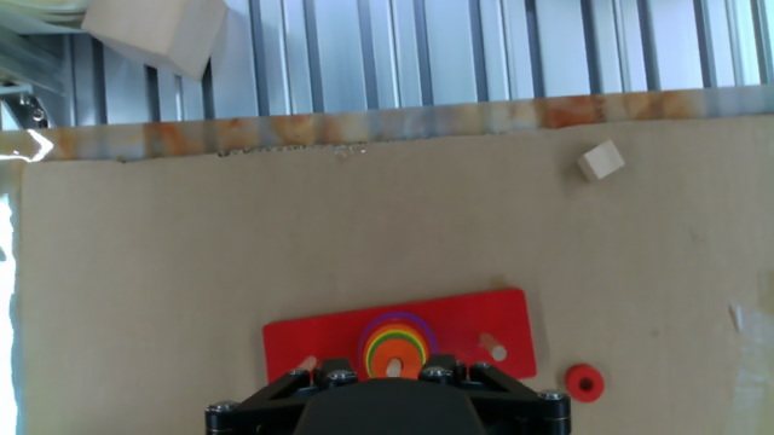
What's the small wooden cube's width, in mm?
Just about 26 millimeters.

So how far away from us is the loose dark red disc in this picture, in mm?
I'd estimate 375 millimeters.

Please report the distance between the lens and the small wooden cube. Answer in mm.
It's 365 millimeters away.

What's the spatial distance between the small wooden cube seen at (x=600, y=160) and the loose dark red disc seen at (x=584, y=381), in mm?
Best guess: 150 millimeters.

